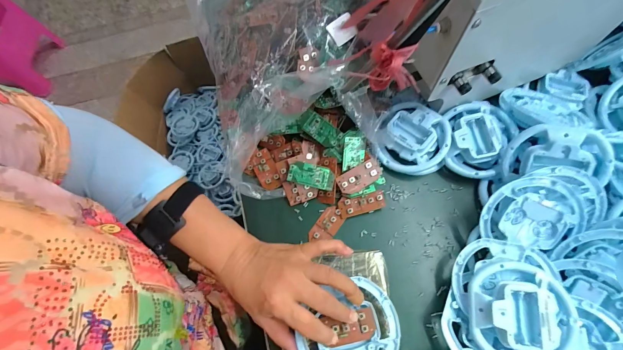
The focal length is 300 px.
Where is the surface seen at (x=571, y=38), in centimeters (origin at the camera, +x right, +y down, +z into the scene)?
(33.8, -17.8, 38.6)

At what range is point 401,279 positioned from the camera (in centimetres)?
36.5

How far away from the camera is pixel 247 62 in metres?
0.432

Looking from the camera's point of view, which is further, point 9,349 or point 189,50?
point 189,50

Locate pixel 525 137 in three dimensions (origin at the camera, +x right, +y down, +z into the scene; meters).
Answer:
(0.256, -0.045, 0.356)

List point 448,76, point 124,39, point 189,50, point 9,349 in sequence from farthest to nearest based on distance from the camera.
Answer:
point 124,39 > point 189,50 > point 448,76 > point 9,349

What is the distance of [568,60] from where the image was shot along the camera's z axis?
447 millimetres

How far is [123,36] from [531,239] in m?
1.777

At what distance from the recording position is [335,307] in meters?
0.289

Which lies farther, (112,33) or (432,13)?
(112,33)

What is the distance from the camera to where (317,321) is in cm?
28.1

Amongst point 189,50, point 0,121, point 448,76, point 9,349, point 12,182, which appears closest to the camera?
point 9,349

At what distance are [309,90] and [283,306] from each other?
0.806 feet

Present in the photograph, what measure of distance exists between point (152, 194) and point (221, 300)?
0.192 m

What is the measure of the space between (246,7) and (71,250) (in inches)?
17.00

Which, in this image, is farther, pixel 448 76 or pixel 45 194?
pixel 448 76

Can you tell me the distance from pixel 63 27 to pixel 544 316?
2.152 metres

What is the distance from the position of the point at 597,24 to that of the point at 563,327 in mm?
372

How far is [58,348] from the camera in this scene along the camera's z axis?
15.7 cm

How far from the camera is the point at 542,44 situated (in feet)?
1.218

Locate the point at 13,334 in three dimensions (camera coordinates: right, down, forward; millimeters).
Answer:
(-147, 79, 147)

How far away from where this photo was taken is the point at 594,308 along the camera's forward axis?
311 mm

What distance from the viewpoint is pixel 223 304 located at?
0.415 metres
